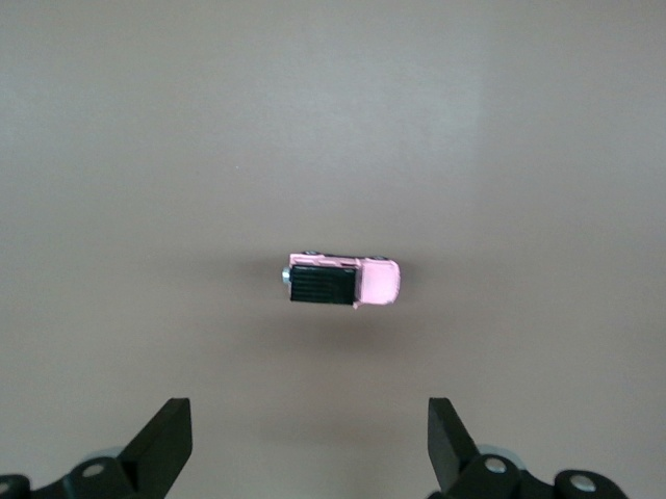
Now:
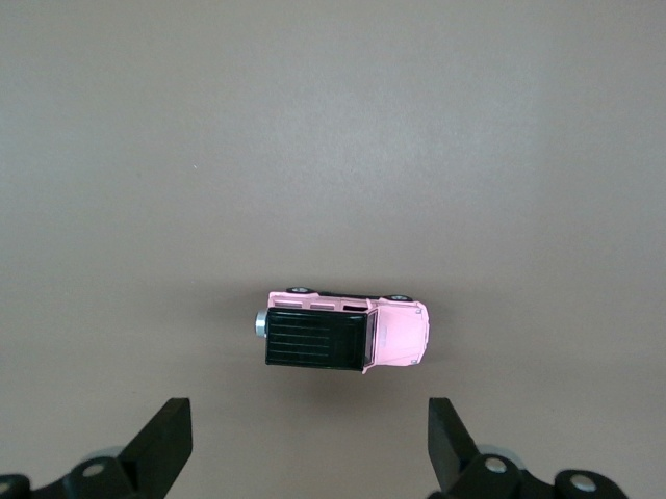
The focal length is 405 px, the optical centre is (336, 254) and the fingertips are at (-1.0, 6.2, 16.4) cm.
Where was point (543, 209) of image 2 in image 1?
[483, 191]
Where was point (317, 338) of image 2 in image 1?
[324, 284]
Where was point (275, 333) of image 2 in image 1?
[297, 281]
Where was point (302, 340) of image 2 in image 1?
[314, 285]
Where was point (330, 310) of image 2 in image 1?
[332, 266]
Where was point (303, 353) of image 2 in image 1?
[315, 294]
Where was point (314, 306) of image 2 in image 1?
[321, 263]
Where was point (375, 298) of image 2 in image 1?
[361, 258]
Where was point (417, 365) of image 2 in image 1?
[392, 305]
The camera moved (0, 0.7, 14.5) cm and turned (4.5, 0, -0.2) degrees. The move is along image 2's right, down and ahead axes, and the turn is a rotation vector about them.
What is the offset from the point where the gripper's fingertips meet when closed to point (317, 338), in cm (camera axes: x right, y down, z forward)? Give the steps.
Match in image 1: (324, 284)
Lens distortion: small
Without the rotation = (324, 284) rotated by (-4.5, 0, 0.2) degrees = (324, 316)
Parallax in y = 316 - 338 = -22 px
Pixels from centre = 316 - 254 = 62 px
Depth = (focal length · move down - pixels from centre · move ahead) / parallax = (405 · 0.7 - 62 · 14.5) / (-22) = (283.5 - 899) / (-22) = -615.5 / (-22) = 28.0 cm
Right of the camera = (x - centre x) · depth / focal length = (317 - 336) · 28.0 / 405 = -1.3 cm
Down from the camera = (y - centre y) · depth / focal length = (338 - 254) · 28.0 / 405 = 5.8 cm
From the fingertips = (right, down, depth) - fingertips = (-1.3, 5.8, 28.0) - (-1.0, 6.2, 16.4) = (-0.3, -0.4, 11.6) cm
Would closing now pinch that exact spot? no
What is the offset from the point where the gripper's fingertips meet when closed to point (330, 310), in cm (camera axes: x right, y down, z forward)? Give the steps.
Match in image 1: (332, 266)
Lens distortion: small
Without the rotation = (332, 266) rotated by (-4.5, 0, 0.2) degrees = (332, 298)
Parallax in y = 298 - 310 = -12 px
Pixels from centre = 298 - 254 = 44 px
Depth = (focal length · move down - pixels from centre · move ahead) / parallax = (405 · 0.7 - 44 · 14.5) / (-12) = (283.5 - 638) / (-12) = -354.5 / (-12) = 29.5 cm
Right of the camera = (x - centre x) · depth / focal length = (330 - 336) · 29.5 / 405 = -0.4 cm
Down from the camera = (y - centre y) · depth / focal length = (310 - 254) · 29.5 / 405 = 4.1 cm
From the fingertips = (right, down, depth) - fingertips = (-0.4, 4.1, 29.5) - (-1.0, 6.2, 16.4) = (0.6, -2.1, 13.1) cm
Would closing now pinch that exact spot? no
